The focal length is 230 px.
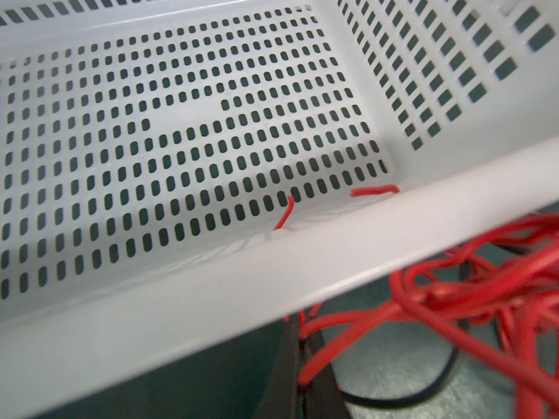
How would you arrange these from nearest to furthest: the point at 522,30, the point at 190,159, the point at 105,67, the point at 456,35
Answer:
the point at 522,30
the point at 456,35
the point at 190,159
the point at 105,67

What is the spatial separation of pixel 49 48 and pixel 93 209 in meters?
0.13

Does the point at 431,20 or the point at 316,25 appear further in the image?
the point at 316,25

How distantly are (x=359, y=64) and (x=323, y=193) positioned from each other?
10.9 centimetres

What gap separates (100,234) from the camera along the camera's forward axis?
15.1 centimetres

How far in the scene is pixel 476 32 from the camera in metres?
0.11

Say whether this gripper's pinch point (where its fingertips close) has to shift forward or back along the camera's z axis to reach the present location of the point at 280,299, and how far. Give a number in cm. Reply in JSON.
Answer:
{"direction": "back", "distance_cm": 4.9}

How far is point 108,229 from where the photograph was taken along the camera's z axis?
0.15m

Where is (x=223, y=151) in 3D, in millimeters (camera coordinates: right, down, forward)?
(-39, -39, 171)

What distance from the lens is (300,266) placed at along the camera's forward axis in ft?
0.16

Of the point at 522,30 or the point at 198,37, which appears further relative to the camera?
the point at 198,37

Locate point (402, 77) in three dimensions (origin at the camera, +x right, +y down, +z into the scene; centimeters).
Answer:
(8.5, -8.5, 15.3)

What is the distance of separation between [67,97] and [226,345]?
197 mm

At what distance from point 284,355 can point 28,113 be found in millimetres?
233

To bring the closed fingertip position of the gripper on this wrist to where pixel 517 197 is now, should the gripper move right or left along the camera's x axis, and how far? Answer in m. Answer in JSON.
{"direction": "right", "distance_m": 0.051}

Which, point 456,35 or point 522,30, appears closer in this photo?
point 522,30

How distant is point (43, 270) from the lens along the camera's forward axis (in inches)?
5.79

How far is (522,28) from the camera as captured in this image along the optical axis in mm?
92

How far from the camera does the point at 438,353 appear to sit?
0.13 meters

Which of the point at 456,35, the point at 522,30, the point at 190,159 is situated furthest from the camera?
the point at 190,159

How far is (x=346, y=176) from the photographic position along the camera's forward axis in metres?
0.16

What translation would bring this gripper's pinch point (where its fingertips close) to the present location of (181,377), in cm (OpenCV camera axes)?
(-5.9, 3.7, 3.9)

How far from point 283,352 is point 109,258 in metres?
0.12

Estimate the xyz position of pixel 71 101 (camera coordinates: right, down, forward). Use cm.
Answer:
(-15.2, -7.4, 18.2)

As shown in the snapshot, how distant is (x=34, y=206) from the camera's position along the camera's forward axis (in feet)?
0.51

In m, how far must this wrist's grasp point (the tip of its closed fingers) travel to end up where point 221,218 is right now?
0.09

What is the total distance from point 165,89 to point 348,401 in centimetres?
22.7
